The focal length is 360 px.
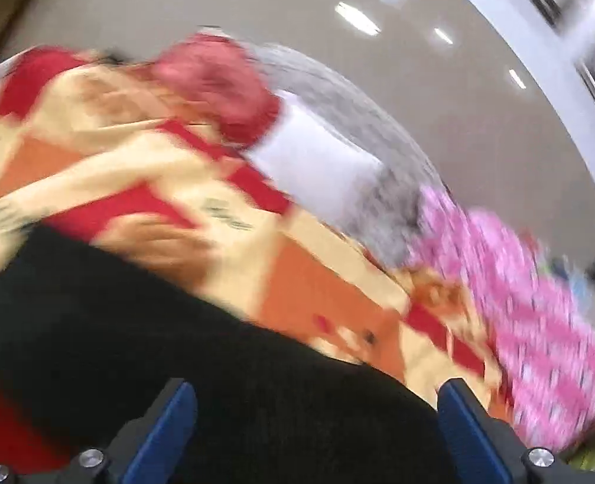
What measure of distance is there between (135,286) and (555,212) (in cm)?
214.9

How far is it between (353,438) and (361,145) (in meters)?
1.097

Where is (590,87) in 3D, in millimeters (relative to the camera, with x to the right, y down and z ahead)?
(1595, -933, 1400)

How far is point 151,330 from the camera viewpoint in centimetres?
18.2

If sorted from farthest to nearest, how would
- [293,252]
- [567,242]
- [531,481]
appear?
[567,242]
[293,252]
[531,481]

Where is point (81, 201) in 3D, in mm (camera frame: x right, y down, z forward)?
(-178, -38, 263)

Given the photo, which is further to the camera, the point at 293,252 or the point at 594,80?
the point at 594,80

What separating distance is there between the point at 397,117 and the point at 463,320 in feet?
3.057

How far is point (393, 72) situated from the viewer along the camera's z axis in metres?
1.378

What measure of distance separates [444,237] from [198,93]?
97.1 cm

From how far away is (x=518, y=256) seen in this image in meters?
1.321

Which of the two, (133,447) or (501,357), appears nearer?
(133,447)

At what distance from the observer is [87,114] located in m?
0.485

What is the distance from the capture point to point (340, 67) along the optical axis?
1.360m

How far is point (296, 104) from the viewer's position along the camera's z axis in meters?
1.080

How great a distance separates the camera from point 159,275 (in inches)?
8.90

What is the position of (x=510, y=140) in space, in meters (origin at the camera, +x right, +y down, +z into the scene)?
(1.026, -0.527, 1.515)

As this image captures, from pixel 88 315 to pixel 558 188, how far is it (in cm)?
215.4

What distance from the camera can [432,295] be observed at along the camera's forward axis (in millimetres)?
1002

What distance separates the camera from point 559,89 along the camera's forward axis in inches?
55.78

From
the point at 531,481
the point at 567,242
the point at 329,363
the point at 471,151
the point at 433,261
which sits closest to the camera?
the point at 531,481

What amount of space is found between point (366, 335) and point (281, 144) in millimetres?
713

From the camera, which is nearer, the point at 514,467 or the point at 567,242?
the point at 514,467
